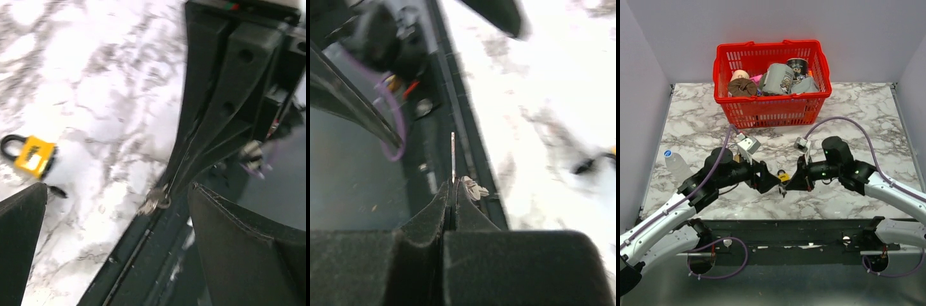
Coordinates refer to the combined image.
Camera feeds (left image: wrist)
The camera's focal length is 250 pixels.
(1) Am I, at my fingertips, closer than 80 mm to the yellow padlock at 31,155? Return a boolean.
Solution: false
